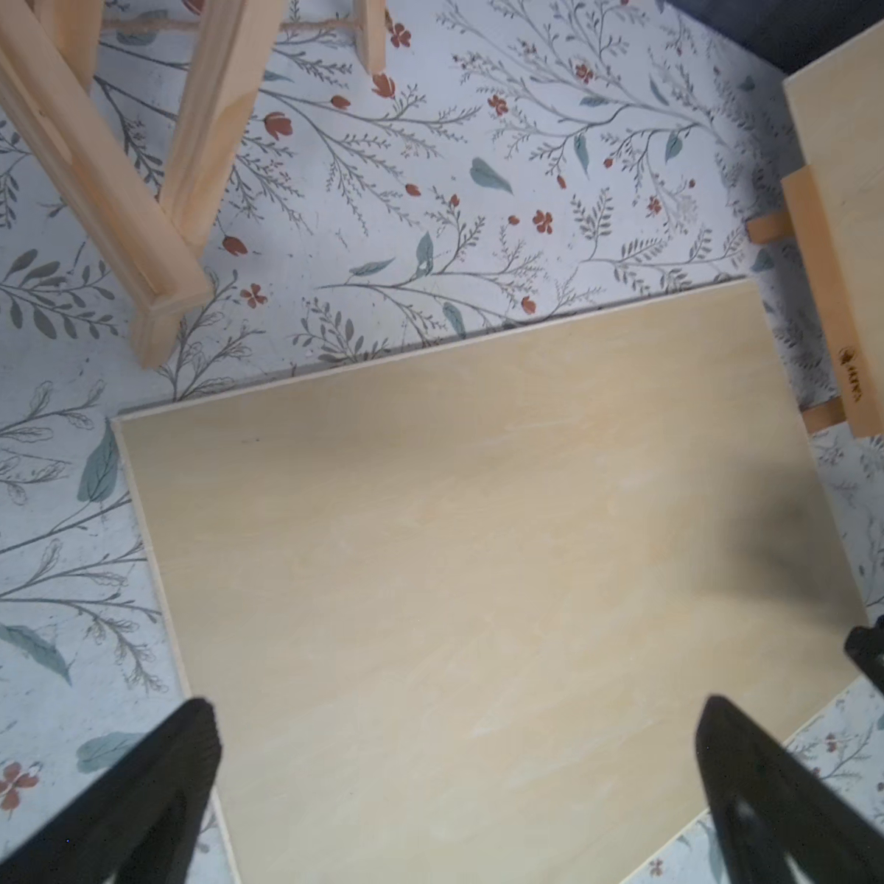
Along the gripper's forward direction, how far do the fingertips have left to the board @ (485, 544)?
161 millimeters.
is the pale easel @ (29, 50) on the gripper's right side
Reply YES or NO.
NO.
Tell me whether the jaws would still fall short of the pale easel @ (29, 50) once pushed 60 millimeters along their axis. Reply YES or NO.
YES.
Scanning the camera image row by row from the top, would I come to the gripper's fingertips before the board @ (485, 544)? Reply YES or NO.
NO.
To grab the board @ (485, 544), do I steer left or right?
Right.
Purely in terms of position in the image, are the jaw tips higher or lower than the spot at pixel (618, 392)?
Lower.
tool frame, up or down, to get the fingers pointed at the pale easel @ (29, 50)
Up.
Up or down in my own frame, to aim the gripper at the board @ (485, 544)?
Down.
